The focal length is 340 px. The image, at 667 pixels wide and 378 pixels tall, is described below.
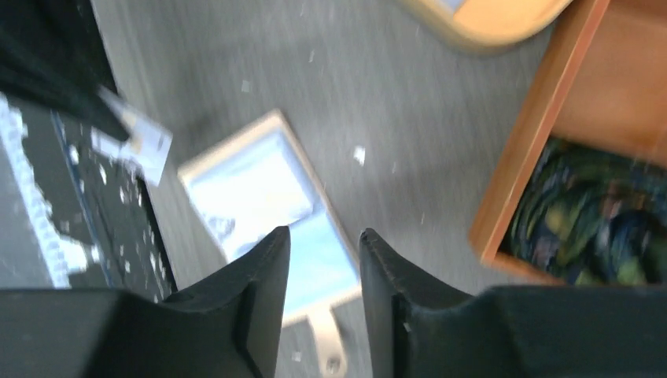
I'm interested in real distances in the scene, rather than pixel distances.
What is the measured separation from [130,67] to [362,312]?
28.1 cm

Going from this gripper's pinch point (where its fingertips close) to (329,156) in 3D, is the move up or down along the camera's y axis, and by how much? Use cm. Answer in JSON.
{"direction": "up", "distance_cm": 4.6}

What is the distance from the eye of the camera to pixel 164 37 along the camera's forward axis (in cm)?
27.4

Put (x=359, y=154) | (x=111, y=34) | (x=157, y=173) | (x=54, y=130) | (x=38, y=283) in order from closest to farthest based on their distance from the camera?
(x=157, y=173) < (x=359, y=154) < (x=111, y=34) < (x=54, y=130) < (x=38, y=283)

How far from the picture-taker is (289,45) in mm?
256

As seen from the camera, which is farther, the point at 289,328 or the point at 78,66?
the point at 289,328

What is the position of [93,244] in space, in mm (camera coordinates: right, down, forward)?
(-222, 48, 316)

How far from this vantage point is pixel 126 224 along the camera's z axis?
1.015ft

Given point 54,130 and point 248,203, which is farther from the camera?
point 54,130

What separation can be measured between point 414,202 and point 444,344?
8.31 inches

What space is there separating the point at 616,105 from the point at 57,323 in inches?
11.30

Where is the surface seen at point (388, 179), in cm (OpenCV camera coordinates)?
(4.5, -1.1, 25.7)

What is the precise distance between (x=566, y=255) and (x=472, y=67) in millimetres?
134

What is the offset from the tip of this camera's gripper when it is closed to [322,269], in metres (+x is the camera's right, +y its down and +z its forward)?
(-0.002, 0.042, 0.120)

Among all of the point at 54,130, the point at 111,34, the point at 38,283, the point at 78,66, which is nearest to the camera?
the point at 78,66

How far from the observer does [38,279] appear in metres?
0.336

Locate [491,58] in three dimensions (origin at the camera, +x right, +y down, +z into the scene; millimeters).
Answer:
(110, -92, 230)

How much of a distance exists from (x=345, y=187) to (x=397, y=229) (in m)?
0.052

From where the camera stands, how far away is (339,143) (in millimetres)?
260

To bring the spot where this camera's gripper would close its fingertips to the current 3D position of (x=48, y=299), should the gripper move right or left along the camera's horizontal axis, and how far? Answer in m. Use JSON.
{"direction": "left", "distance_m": 0.025}

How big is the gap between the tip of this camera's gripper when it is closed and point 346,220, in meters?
0.121

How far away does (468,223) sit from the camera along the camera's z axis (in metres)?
0.251

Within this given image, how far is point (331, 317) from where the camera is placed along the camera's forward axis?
0.280m

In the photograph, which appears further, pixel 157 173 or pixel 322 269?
pixel 322 269

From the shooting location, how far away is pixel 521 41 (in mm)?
226

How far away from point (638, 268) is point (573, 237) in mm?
29

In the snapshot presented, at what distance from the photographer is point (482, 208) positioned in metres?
0.239
